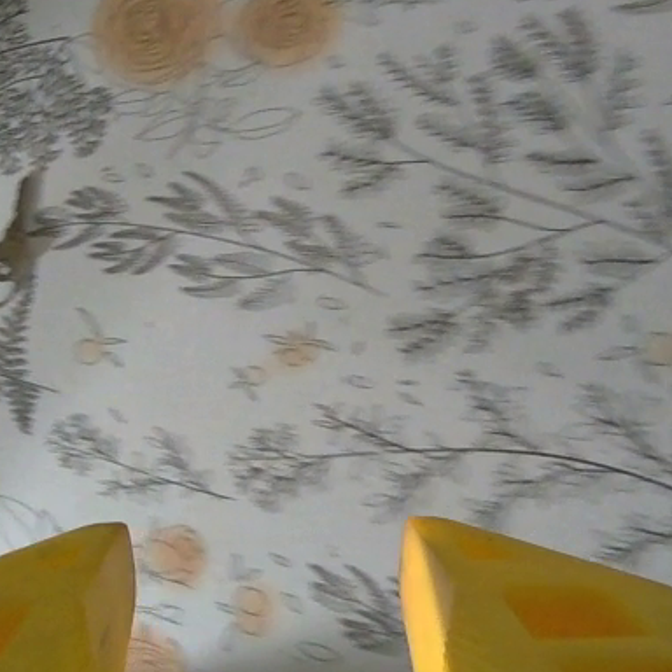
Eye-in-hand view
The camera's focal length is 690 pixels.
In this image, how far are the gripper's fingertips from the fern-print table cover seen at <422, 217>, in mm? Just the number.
123
